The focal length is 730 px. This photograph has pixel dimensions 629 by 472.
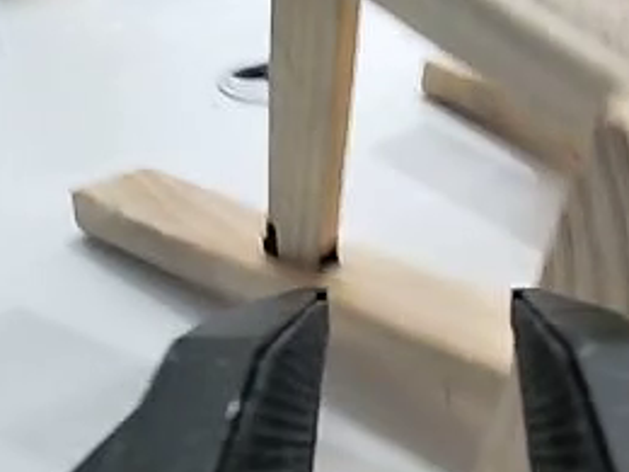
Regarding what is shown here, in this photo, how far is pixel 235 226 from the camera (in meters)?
0.279

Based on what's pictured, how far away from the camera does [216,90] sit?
1.395 feet

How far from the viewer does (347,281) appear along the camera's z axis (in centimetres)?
24.2

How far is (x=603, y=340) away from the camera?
2.79 inches

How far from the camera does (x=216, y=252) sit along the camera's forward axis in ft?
0.880

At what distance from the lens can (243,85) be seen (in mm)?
423

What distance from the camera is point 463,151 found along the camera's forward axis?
346 mm

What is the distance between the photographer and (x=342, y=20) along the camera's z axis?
7.78 inches
